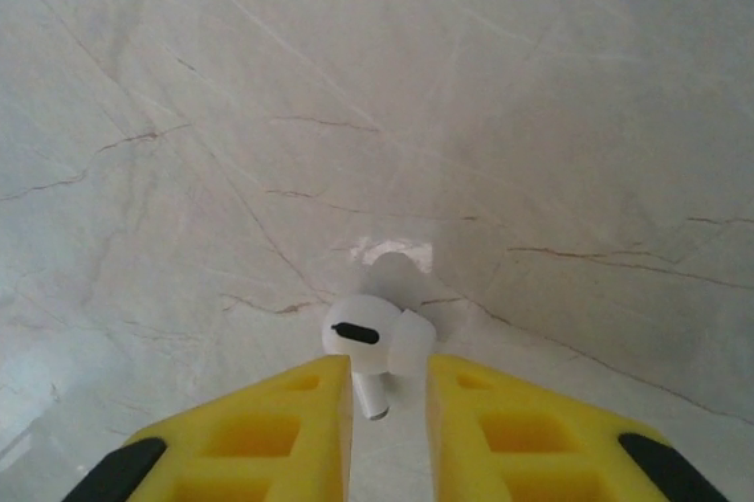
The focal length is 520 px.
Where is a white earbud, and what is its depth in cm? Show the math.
Pixel: (383, 339)
Opposite edges: (331, 307), (404, 375)
Span in pixels = √((404 - 331)² + (375 - 307)²) = 100 px
Real span ≈ 2.0 cm
Distance = focal length × real span / span in pixels = 520 × 2.0 / 100 = 10.4 cm
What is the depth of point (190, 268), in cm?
13.9
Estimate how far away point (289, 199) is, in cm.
11.3
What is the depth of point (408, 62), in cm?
8.8
